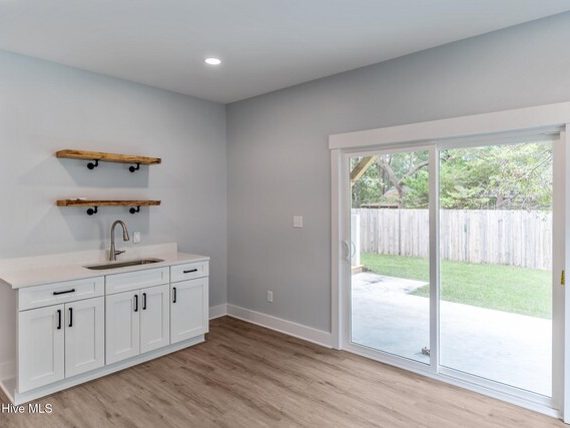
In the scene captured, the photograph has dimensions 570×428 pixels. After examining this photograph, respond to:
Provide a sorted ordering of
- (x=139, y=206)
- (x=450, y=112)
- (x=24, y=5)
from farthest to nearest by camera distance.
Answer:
(x=139, y=206) > (x=450, y=112) > (x=24, y=5)

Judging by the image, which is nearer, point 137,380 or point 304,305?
point 137,380

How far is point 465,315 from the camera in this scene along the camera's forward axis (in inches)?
118

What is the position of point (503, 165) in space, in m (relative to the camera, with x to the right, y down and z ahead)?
(1.62, -0.36, 2.79)

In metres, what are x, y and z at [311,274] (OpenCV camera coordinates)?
(0.27, 0.62, 3.87)

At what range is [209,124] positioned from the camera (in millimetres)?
4546

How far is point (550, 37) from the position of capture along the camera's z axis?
8.21 feet

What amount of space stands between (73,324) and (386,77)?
325 centimetres

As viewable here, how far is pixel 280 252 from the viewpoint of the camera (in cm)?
414

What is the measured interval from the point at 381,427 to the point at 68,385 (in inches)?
91.7

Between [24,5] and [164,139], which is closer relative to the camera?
[24,5]

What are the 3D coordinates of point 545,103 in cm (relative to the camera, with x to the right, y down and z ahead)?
(174, -74, 252)

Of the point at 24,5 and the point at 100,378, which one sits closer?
the point at 24,5

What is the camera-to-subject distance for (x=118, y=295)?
3.10m

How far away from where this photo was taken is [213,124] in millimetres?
4590

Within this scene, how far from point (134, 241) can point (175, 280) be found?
0.68m

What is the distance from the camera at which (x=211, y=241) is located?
4597 mm

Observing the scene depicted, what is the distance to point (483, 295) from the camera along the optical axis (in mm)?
2921

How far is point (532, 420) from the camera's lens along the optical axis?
8.07 ft

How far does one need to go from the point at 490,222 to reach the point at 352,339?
5.42 ft

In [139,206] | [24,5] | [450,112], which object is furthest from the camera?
[139,206]

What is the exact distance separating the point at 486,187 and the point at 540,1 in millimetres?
1243

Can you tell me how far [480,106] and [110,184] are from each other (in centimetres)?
332
